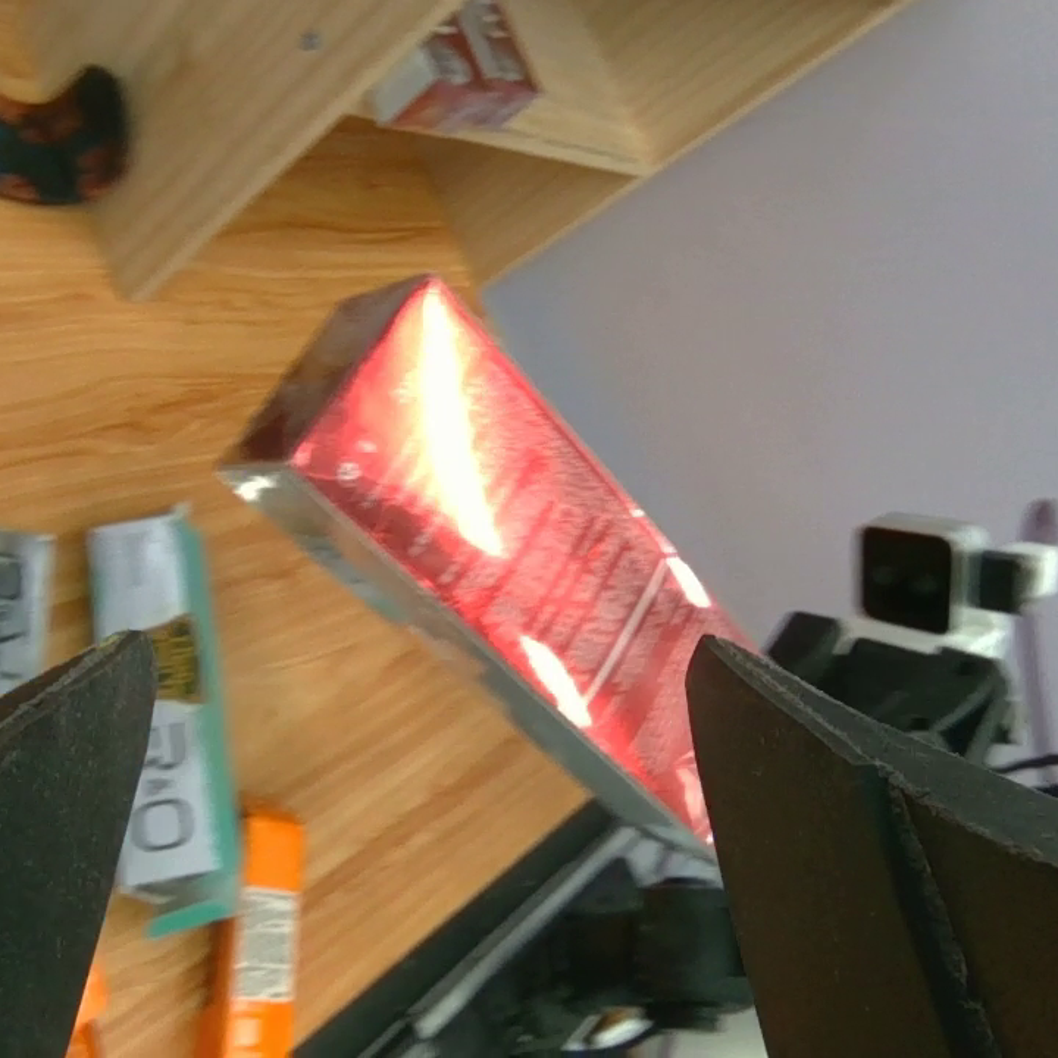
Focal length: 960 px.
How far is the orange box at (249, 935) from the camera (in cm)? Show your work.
True size ~ 4.2 cm
Endpoints: (219, 930), (297, 944)
Size in the image = sqrt((297 - 219)**2 + (944 - 930)**2) = 79 px
Distance = focal length * true size / size in the image = 960 * 4.2 / 79 = 51.0 cm
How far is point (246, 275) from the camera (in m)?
0.69
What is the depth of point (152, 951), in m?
0.48
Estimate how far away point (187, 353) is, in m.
0.63
